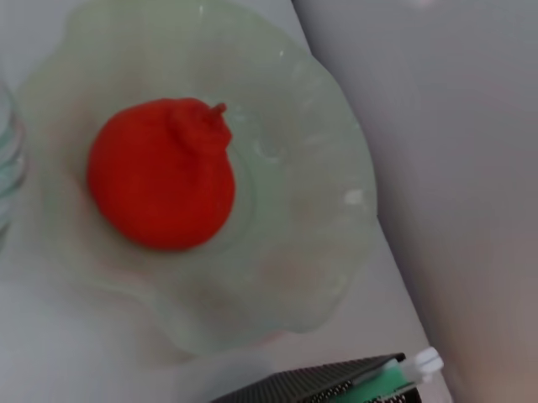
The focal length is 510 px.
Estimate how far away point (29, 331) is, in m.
0.255
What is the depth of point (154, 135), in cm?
26.5
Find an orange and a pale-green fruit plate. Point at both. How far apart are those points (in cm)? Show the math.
Orange: pixel (160, 185), depth ≈ 26.5 cm
Pale-green fruit plate: pixel (336, 211), depth ≈ 34.0 cm
Offset in the image plane ≈ 10.2 cm
Depth offset = 34.0 - 26.5 = 7.5 cm
Total distance = √(offset in the image plane² + depth offset²) = √(10.2² + 7.5²) = 12.7 cm
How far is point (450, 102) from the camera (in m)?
0.363
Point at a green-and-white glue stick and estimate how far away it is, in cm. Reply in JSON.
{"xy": [403, 373], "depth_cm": 21.7}
